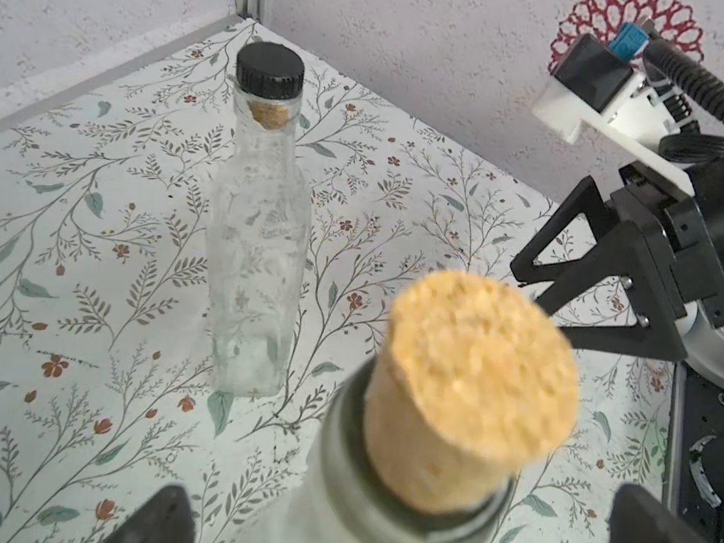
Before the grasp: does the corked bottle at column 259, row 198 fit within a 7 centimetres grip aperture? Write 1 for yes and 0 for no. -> 1
